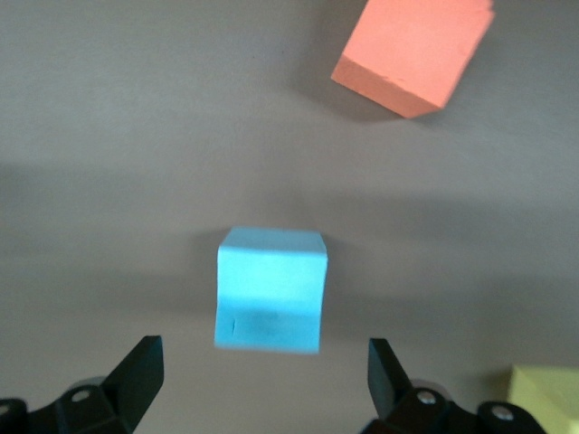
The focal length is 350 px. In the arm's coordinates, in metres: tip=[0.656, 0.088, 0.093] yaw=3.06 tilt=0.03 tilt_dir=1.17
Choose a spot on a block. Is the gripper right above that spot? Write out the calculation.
Block: at (270, 289)
Where the gripper would land: (273, 311)
Error right in the image: about -0.001 m
Error up in the image: about 0.014 m
Image right, in the arm's axes = (cos(yaw), sin(yaw)) = (cos(3.06), sin(3.06)) = (-0.997, 0.082)
Image up, in the arm's axes = (-sin(yaw), cos(yaw)) = (-0.082, -0.997)
Move = error right * image right + error up * image up = -0.001 * (-0.997, 0.082) + 0.014 * (-0.082, -0.997) = (0.000, -0.014) m
Target = tip + move = (0.656, 0.088) + (0.000, -0.014) = (0.656, 0.074) m
Length of the move = sqrt(0.000^2 + (-0.014)^2) = 0.014 m
Lined up (within 0.02 m)? 0.014 < 0.02, so yes
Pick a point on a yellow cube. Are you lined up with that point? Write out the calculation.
Yellow cube: at (543, 398)
Where the gripper would land: (273, 311)
Error right in the image: about 0.189 m
Error up in the image: about -0.082 m
Image right, in the arm's axes = (cos(yaw), sin(yaw)) = (cos(3.06), sin(3.06)) = (-0.997, 0.082)
Image up, in the arm's axes = (-sin(yaw), cos(yaw)) = (-0.082, -0.997)
Move = error right * image right + error up * image up = 0.189 * (-0.997, 0.082) + (-0.082) * (-0.082, -0.997) = (-0.182, 0.097) m
Target = tip + move = (0.656, 0.088) + (-0.182, 0.097) = (0.474, 0.185) m
Length of the move = sqrt((-0.182)^2 + 0.097^2) = 0.206 m
Lined up (within 0.02 m)? 0.206 >= 0.02, so no
